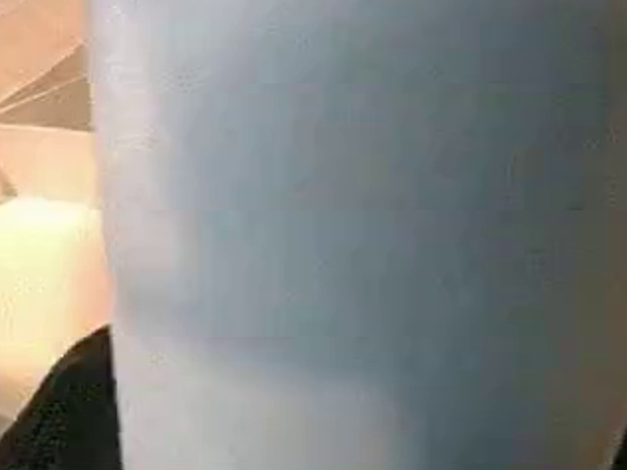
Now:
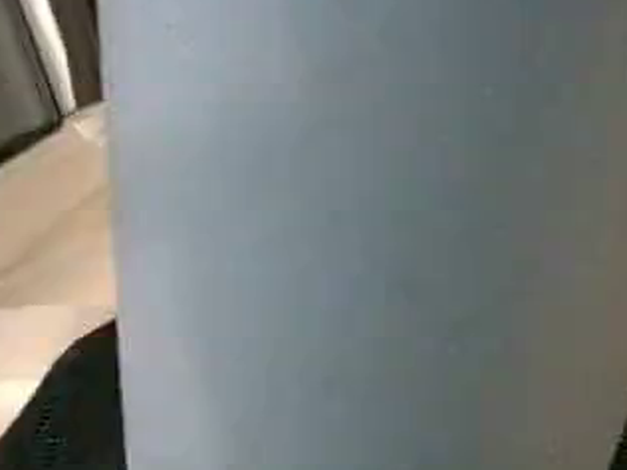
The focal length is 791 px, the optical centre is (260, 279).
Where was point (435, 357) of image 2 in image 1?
out of view
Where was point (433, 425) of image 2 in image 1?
out of view
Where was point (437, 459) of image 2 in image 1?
out of view
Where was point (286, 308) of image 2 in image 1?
out of view
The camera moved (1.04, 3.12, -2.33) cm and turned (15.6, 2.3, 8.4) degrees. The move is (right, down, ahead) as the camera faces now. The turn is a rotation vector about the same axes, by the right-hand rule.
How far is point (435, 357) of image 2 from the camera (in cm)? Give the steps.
Same point in image 1: out of view, so can't triangulate
Depth ≈ 5.2 cm
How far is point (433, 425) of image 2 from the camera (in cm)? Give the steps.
Same point in image 1: out of view, so can't triangulate
Depth ≈ 5.4 cm
